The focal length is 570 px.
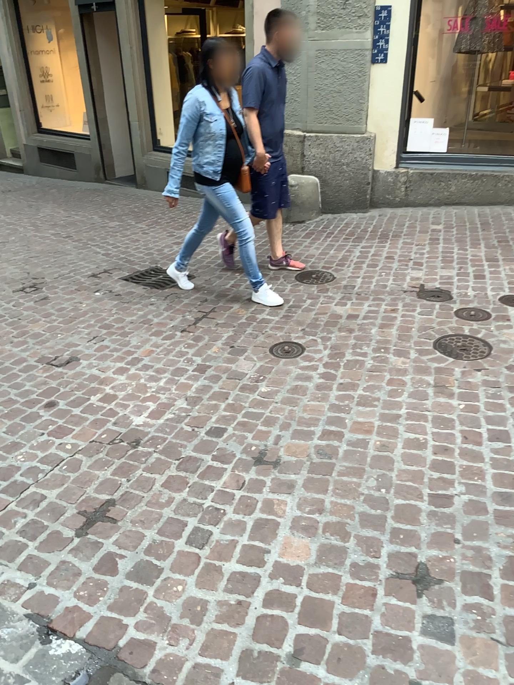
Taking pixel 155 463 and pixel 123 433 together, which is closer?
pixel 155 463

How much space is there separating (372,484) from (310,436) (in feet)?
1.27

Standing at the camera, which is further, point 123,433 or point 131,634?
point 123,433

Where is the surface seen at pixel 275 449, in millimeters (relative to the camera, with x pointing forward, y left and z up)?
(2365, -82, -473)

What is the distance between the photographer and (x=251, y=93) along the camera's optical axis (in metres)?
3.80

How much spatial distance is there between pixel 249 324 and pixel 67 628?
2153 millimetres

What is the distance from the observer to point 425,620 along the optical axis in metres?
1.60

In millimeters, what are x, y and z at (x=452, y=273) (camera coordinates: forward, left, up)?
(4059, -1394, 441)

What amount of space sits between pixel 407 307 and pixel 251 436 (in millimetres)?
1578

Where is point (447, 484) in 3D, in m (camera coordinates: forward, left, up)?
(2.10, -0.70, -0.55)

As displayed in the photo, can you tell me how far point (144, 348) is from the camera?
3301 millimetres

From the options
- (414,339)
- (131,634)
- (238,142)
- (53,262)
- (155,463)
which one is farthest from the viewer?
(53,262)

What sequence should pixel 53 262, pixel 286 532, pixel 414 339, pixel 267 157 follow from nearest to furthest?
pixel 286 532
pixel 414 339
pixel 267 157
pixel 53 262

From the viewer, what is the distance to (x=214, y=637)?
1601 millimetres

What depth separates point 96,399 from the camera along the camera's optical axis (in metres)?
2.80

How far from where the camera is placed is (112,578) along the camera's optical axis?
180 centimetres

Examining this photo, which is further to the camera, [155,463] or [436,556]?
[155,463]

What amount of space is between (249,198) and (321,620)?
3.04 meters

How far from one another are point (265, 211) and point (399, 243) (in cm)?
128

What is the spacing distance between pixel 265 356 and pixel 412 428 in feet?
3.19

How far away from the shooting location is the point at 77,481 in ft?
7.31

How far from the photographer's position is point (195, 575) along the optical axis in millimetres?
1792

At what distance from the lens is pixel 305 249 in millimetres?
4773
